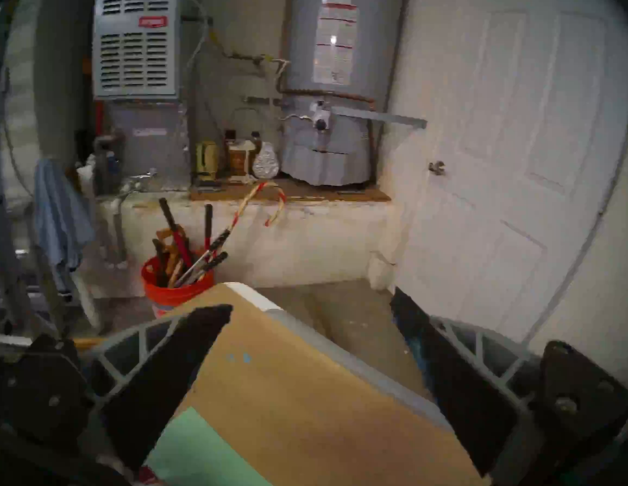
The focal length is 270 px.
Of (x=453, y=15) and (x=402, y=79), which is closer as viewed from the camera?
(x=453, y=15)

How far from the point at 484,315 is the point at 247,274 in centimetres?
119.9

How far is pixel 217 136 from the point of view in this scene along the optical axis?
4.964ft

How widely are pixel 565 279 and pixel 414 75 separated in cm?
119.9

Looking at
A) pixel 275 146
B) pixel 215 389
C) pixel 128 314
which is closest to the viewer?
pixel 215 389

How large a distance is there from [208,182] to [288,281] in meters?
0.74

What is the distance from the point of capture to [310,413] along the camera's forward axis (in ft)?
1.03

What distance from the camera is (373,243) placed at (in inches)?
66.50

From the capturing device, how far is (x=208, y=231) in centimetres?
107.1

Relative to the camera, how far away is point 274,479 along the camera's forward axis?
244 mm

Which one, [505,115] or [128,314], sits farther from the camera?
[128,314]

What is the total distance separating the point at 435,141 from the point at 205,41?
4.671 feet

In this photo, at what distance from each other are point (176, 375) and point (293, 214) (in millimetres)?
1340

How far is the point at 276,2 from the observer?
134.9 centimetres

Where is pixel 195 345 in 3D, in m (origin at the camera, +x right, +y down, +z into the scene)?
(-0.042, 0.036, 0.090)

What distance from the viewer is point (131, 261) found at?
1.24 meters

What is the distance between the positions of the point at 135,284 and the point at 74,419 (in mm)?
1554

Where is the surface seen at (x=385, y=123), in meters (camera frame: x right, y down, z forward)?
(0.445, -0.744, 1.592)

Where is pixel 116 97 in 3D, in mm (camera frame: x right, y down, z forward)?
(-794, -588, 912)

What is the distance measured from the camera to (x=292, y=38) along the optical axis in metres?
1.25

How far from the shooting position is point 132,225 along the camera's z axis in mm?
1154

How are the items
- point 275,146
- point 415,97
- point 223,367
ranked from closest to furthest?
point 223,367 → point 415,97 → point 275,146

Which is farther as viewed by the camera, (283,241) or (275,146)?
(275,146)
